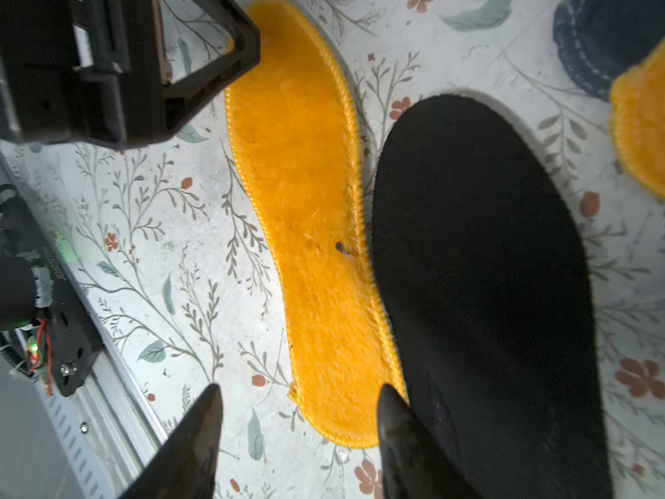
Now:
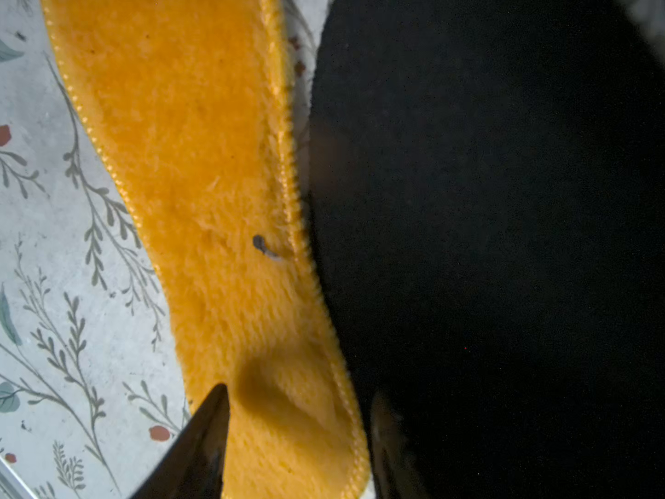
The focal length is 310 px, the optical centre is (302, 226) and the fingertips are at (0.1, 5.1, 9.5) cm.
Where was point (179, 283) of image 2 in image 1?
[290, 270]
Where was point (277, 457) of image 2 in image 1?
[343, 391]
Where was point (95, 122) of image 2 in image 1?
[249, 178]
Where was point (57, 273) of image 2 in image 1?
[206, 267]
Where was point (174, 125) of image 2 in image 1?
[295, 181]
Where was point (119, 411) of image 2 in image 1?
[232, 363]
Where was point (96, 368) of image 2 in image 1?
[221, 331]
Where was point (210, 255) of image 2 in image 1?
[310, 254]
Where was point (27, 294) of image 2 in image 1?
[184, 280]
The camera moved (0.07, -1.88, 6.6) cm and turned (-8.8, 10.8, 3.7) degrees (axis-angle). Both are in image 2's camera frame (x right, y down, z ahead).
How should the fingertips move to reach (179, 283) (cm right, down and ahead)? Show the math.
In image 1: (290, 270)
Lens distortion: small
With the camera's turn undone = (290, 270) rotated by (8.8, -10.8, -3.7) degrees = (232, 225)
Shift in y = 225 - 283 = -58 px
Pixels from centre = 225 - 226 = -1 px
Depth = (focal length × move down - pixels from centre × move ahead) / shift = (310 × (-1.88) - (-1) × 6.6) / (-58) = (-582.8 - (-6.6)) / (-58) = -576.2 / (-58) = 9.9 cm
Right of the camera = (x - centre x) × depth / focal length = (179 - 302) × 9.9 / 310 = -3.9 cm
Down from the camera = (y - centre y) × depth / focal length = (283 - 226) × 9.9 / 310 = 1.8 cm
Offset = (right, down, depth) - fingertips = (-3.9, 1.8, 9.9) - (0.1, 5.1, 9.5) = (-4.0, -3.3, 0.4) cm
Would the fingertips close on that exact spot? no
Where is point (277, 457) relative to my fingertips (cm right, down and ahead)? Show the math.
In image 1: (343, 391)
Lens distortion: small
With the camera's turn undone = (343, 391) rotated by (8.8, -10.8, -3.7) degrees = (292, 332)
Shift in y = 332 - 457 = -125 px
Pixels from centre = 332 - 226 = 106 px
Depth = (focal length × move down - pixels from centre × move ahead) / shift = (310 × (-1.88) - 106 × 6.6) / (-125) = (-582.8 - 699.6) / (-125) = -1282.4 / (-125) = 10.3 cm
Right of the camera ≈ -0.8 cm
Down from the camera ≈ 7.2 cm
Offset = (right, down, depth) - fingertips = (-0.8, 7.2, 10.3) - (0.1, 5.1, 9.5) = (-0.9, 2.1, 0.8) cm
Would the fingertips close on that exact spot? no
